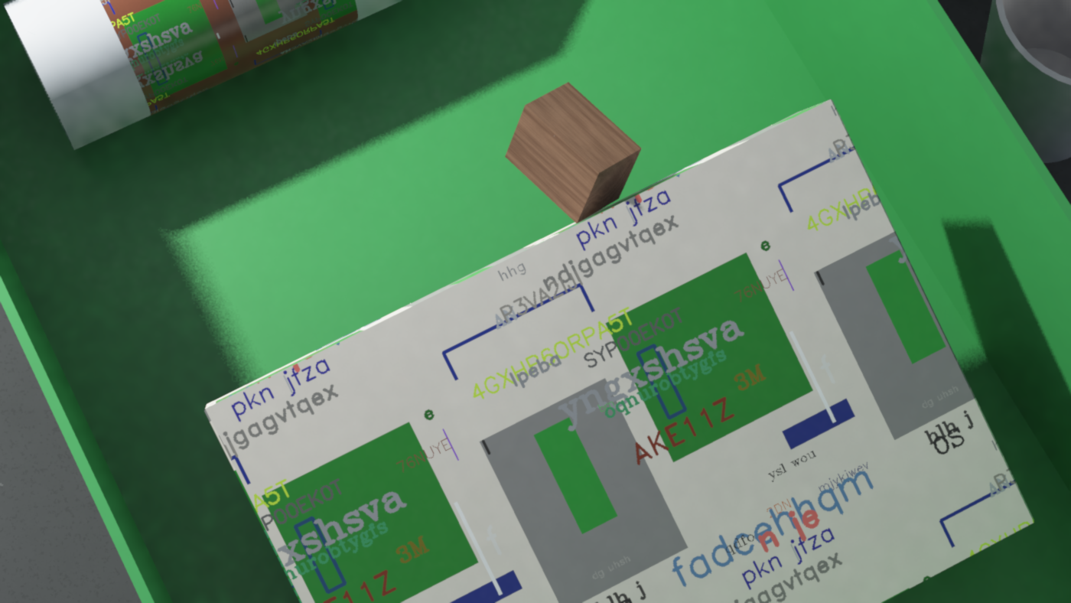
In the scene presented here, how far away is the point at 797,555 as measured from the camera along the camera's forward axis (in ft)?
3.00

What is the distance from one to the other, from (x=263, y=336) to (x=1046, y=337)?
362mm

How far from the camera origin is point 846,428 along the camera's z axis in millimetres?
919

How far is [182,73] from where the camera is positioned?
40.21 inches

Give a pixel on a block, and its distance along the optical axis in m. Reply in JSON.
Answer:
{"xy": [572, 151], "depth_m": 0.904}

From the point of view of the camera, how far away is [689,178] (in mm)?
911

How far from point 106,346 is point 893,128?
0.38m

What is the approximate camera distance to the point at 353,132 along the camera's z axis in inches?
42.05

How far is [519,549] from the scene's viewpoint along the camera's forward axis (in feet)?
2.95

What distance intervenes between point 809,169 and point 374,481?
0.738 ft

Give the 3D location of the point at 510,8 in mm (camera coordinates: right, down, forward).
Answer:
(-13, -147, 1092)

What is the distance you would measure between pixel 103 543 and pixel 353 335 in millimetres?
192

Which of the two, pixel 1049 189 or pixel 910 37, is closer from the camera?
pixel 1049 189

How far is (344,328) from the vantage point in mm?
1034

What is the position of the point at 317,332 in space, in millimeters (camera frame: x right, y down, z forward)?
(-104, 15, 1033)

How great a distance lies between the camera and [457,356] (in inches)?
35.29

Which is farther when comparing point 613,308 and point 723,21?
point 723,21

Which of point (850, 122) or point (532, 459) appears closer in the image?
point (532, 459)
